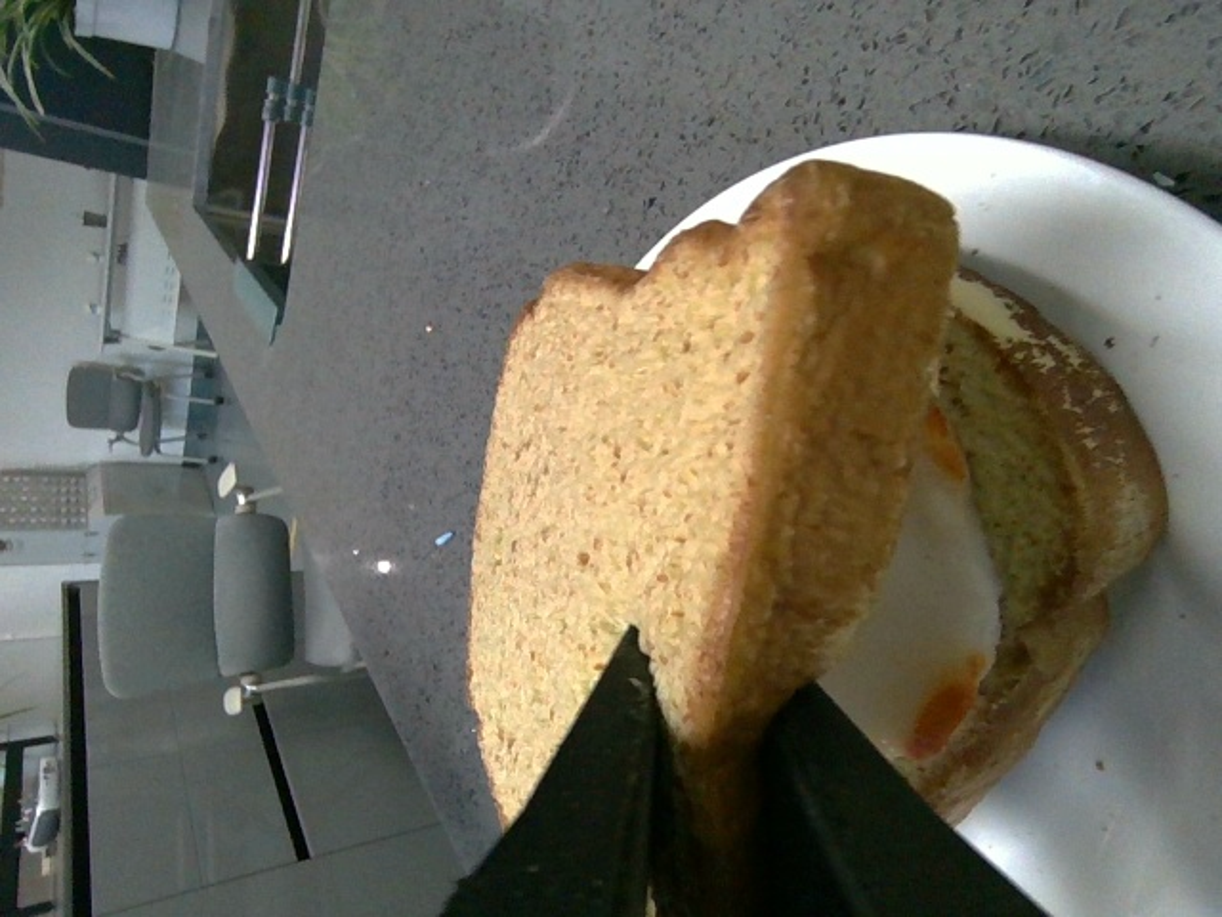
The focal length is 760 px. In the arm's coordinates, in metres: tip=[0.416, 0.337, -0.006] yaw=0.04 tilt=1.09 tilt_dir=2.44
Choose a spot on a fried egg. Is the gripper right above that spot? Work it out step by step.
Fried egg: pixel (936, 595)
Where the gripper would land: (1005, 614)
Gap right in the image ≈ 0.011 m (measured parallel to the ground, though from here the point appears left of the landing spot)
Gap up in the image ≈ 0.006 m
Image right, in the arm's axes = (cos(yaw), sin(yaw)) = (cos(0.04), sin(0.04)) = (0.999, 0.040)
Image up, in the arm's axes = (-sin(yaw), cos(yaw)) = (-0.040, 0.999)
Move = gap right · image right + gap up · image up = 0.011 · (0.999, 0.040) + 0.006 · (-0.040, 0.999) = (0.011, 0.006) m
Target = tip + move = (0.416, 0.337) + (0.011, 0.006) = (0.427, 0.343) m
Distance to move = √(0.011² + 0.006²) = 0.013 m
Lined up (within 0.02 m)? 0.013 < 0.02, so yes
